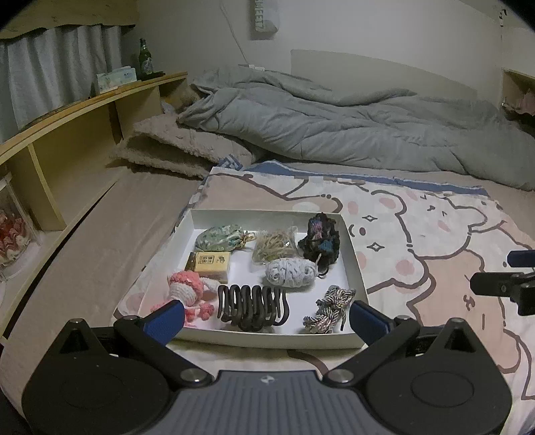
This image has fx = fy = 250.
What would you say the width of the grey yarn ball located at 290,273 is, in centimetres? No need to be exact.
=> Probably around 5 centimetres.
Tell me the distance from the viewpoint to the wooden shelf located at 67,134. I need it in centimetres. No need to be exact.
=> 63 centimetres, roughly.
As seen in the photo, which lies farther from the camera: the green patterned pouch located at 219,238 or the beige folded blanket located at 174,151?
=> The beige folded blanket is further away.
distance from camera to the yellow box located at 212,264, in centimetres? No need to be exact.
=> Depth: 40 centimetres.
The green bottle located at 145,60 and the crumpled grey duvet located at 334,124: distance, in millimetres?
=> My estimate is 1020 millimetres.
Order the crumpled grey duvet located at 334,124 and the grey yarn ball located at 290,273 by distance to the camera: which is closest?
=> The grey yarn ball is closest.
